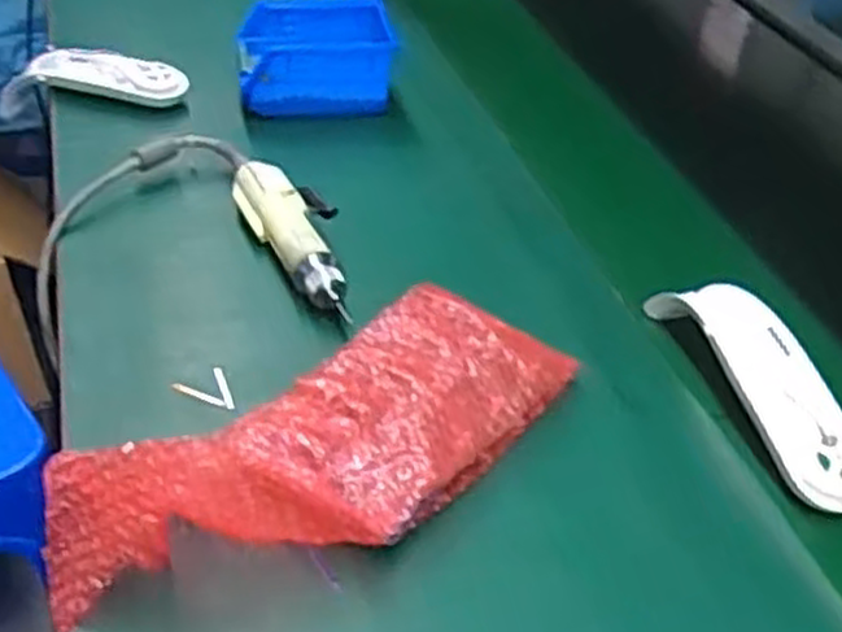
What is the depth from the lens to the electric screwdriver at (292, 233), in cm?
72.5
